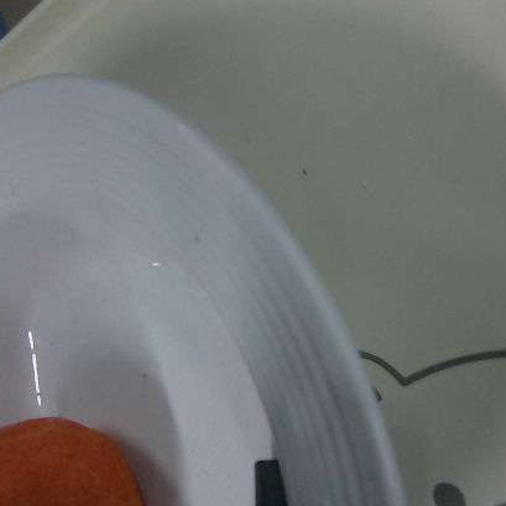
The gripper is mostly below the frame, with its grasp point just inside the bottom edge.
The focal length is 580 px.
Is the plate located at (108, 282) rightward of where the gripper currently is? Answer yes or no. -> No
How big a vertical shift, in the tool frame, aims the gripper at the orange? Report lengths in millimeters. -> Roughly 4 mm down.
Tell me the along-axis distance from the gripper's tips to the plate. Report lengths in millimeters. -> About 26 mm along the axis.
